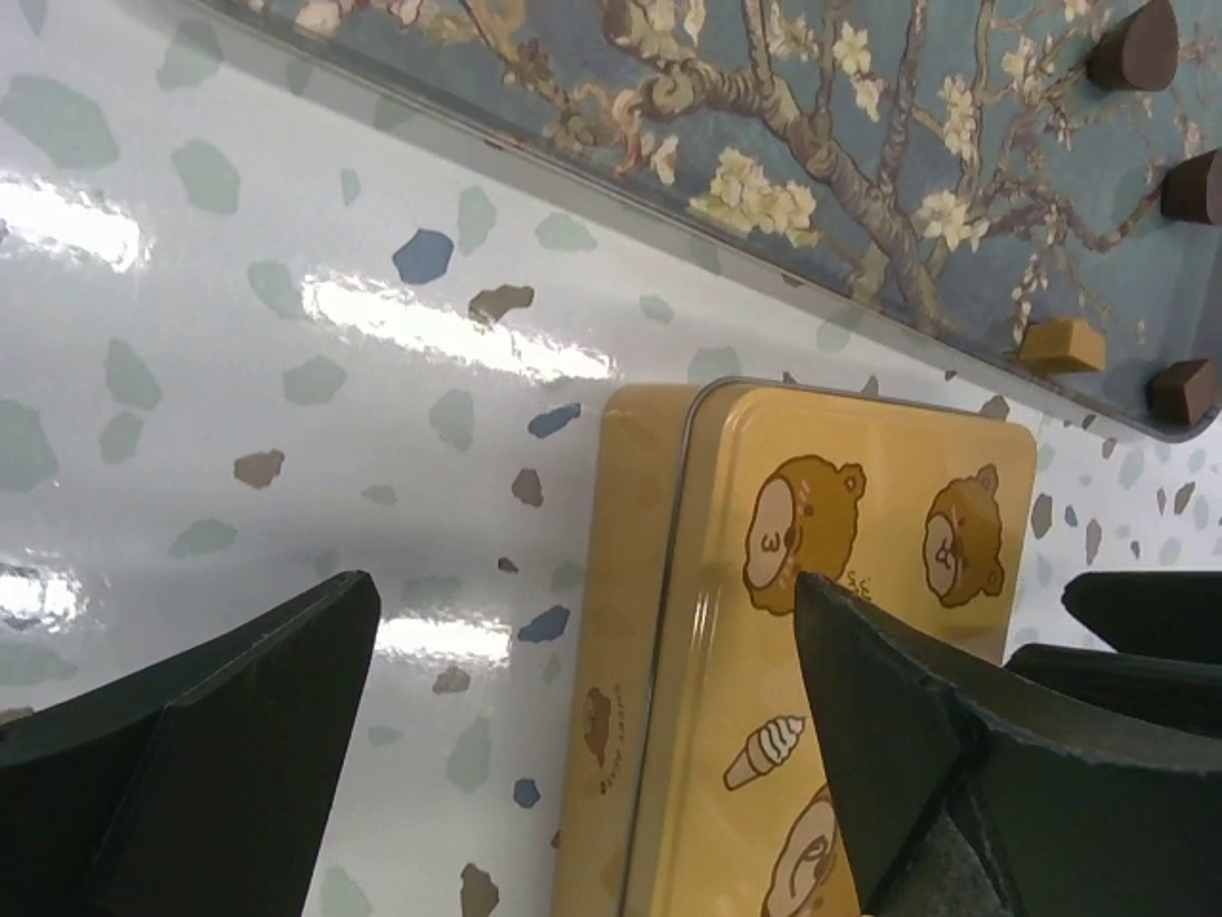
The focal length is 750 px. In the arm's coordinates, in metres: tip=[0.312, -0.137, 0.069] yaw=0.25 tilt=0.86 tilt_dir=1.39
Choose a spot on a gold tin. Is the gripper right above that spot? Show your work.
Gold tin: pixel (697, 807)
Where the gripper would land: (493, 538)
Error right in the image ≈ 0.030 m
Error up in the image ≈ -0.055 m
Image right, in the arm's axes = (cos(yaw), sin(yaw)) = (cos(0.25), sin(0.25)) = (0.969, 0.247)
Image up, in the arm's axes = (-sin(yaw), cos(yaw)) = (-0.247, 0.969)
Move = error right * image right + error up * image up = 0.030 * (0.969, 0.247) + (-0.055) * (-0.247, 0.969) = (0.043, -0.046) m
Target = tip + move = (0.312, -0.137) + (0.043, -0.046) = (0.355, -0.183) m
Distance to move = sqrt(0.043^2 + (-0.046)^2) = 0.063 m
Lined up (within 0.02 m)? 0.063 >= 0.02, so no
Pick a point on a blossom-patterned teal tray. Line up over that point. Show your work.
Blossom-patterned teal tray: pixel (923, 157)
Where the gripper would land: (493, 538)
Error right in the image ≈ 0.146 m
Error up in the image ≈ 0.120 m
Image right, in the arm's axes = (cos(yaw), sin(yaw)) = (cos(0.25), sin(0.25)) = (0.969, 0.247)
Image up, in the arm's axes = (-sin(yaw), cos(yaw)) = (-0.247, 0.969)
Move = error right * image right + error up * image up = 0.146 * (0.969, 0.247) + 0.120 * (-0.247, 0.969) = (0.112, 0.152) m
Target = tip + move = (0.312, -0.137) + (0.112, 0.152) = (0.424, 0.015) m
Distance to move = sqrt(0.112^2 + 0.152^2) = 0.189 m
Lined up before the move (within 0.02 m)? 0.189 >= 0.02, so no
